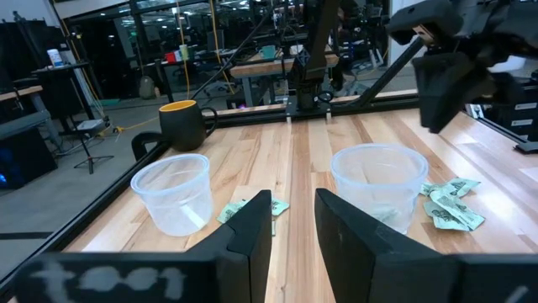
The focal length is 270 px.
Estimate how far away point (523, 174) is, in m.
0.39
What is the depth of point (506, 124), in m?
0.60
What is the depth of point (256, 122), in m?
0.78
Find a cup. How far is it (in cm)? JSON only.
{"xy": [380, 171], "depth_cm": 32.8}
